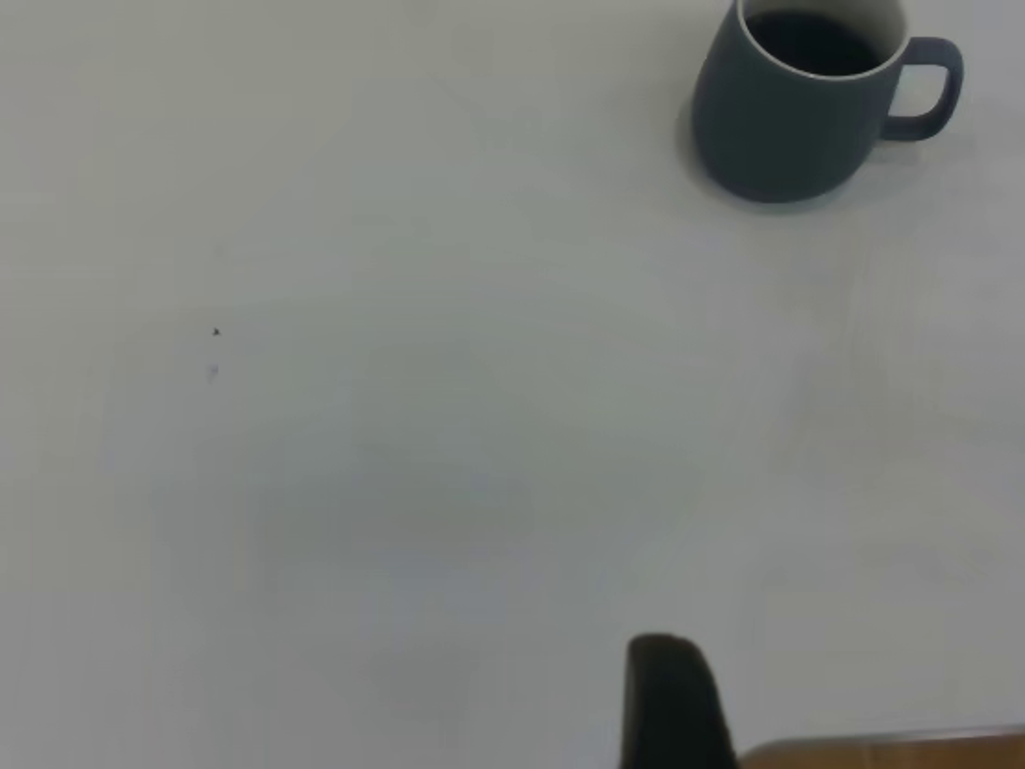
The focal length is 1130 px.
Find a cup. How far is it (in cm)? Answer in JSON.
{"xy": [796, 84], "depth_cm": 52.5}
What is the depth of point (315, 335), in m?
0.56
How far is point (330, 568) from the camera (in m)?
0.51
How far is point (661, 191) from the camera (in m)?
0.60
